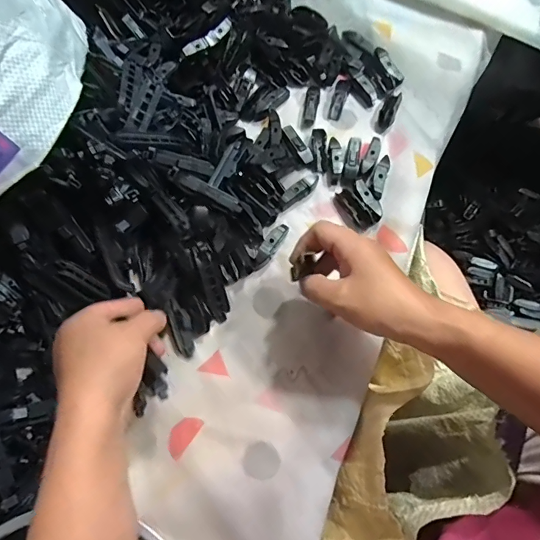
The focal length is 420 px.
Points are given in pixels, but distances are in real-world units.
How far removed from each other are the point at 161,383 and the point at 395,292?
192mm

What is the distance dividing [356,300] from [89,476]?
0.658 feet

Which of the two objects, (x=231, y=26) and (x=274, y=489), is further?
(x=231, y=26)

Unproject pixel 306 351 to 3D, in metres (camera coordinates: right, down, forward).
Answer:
(0.035, 0.077, 0.395)

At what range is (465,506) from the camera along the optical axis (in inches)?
12.85

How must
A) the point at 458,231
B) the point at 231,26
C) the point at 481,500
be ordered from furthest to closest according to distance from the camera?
the point at 458,231 → the point at 231,26 → the point at 481,500

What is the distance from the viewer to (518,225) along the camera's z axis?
84.4cm

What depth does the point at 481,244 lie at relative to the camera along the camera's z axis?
82.4 cm

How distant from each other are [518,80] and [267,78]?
1.350 feet

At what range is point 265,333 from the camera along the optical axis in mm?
401

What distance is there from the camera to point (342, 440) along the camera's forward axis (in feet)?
1.177

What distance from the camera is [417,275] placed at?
493 mm

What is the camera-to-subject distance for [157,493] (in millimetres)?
348

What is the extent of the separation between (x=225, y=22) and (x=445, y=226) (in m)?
0.572

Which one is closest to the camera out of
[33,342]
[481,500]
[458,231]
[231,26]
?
[481,500]

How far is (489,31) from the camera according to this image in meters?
0.532

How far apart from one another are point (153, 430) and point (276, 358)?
4.94 inches

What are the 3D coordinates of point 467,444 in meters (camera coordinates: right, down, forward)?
(0.200, 0.176, 0.423)

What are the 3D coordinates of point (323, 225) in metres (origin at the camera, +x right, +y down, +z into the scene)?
(0.042, -0.035, 0.329)

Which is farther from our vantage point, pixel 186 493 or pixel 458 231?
pixel 458 231

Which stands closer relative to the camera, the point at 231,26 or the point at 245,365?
the point at 245,365

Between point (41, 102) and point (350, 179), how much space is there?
0.295 meters

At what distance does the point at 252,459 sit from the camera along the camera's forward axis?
357 mm
